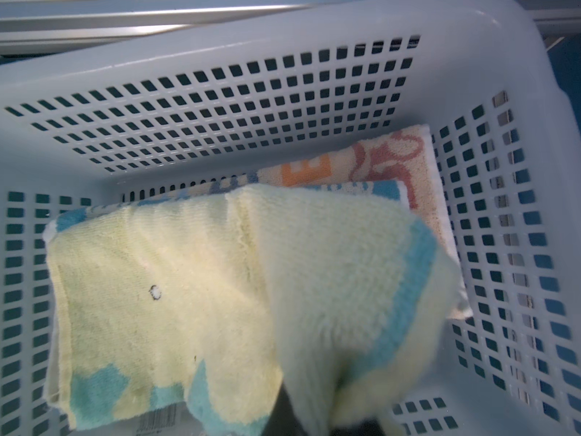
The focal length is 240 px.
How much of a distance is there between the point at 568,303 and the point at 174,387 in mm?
224

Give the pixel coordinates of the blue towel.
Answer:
[372, 188]

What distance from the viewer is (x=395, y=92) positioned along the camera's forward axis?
156mm

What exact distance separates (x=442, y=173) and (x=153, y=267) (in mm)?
208

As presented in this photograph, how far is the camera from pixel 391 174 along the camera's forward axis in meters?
0.166

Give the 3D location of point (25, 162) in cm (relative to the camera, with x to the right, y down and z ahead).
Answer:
(-17.9, -3.6, 17.7)

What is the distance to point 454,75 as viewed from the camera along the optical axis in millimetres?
138

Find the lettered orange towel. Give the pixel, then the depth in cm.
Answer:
[384, 158], 17.0 cm

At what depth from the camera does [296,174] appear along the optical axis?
0.189 meters

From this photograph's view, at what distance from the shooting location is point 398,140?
0.168 metres

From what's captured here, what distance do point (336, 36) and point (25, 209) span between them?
0.229 m

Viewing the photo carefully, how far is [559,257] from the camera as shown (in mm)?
107

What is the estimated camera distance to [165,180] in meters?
0.229

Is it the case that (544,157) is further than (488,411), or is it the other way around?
(488,411)

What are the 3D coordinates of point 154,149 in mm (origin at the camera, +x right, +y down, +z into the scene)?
(-107, -51, 198)

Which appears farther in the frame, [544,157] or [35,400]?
[35,400]

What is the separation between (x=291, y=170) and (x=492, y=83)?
0.439 ft

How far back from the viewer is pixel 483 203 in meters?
0.146

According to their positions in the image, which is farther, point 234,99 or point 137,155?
point 137,155
